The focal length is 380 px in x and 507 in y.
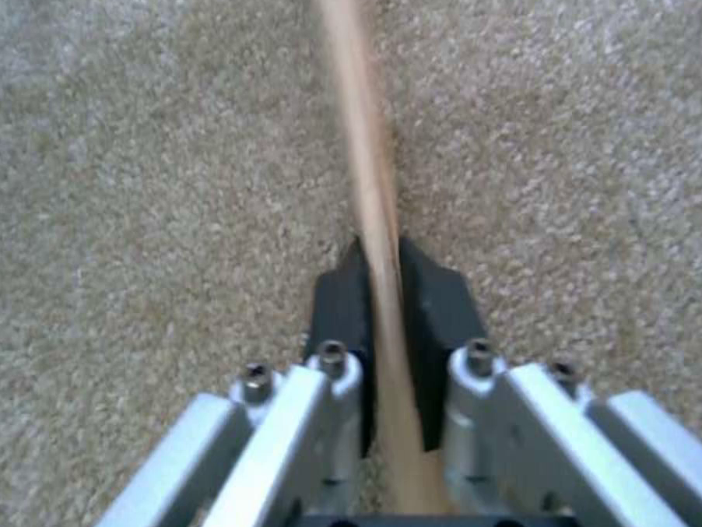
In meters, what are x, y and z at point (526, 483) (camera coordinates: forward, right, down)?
(0.069, 0.032, 0.030)

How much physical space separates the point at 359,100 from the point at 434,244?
0.176 feet

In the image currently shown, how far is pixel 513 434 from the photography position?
73mm

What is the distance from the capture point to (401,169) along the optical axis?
0.507ft

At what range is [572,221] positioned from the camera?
14.2 centimetres

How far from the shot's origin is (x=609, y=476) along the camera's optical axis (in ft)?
0.174

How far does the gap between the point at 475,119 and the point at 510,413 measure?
0.108 metres

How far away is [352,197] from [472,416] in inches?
3.52

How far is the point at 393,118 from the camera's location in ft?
0.523

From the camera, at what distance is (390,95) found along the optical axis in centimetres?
16.1

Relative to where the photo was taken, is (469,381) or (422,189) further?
(422,189)

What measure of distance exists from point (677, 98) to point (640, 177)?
3.0cm

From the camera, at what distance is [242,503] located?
53mm

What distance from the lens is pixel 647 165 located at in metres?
0.146

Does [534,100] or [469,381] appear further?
[534,100]

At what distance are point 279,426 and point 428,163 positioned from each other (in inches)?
4.39

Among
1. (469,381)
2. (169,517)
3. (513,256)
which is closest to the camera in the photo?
(169,517)

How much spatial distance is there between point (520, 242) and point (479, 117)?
0.043m

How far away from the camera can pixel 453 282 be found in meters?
0.106

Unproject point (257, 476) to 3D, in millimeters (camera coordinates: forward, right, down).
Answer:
(57, -14, 24)

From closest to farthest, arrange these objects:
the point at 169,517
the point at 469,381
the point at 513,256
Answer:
the point at 169,517, the point at 469,381, the point at 513,256

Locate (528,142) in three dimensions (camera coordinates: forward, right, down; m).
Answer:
(0.152, 0.071, -0.036)

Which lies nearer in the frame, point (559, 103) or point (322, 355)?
point (322, 355)
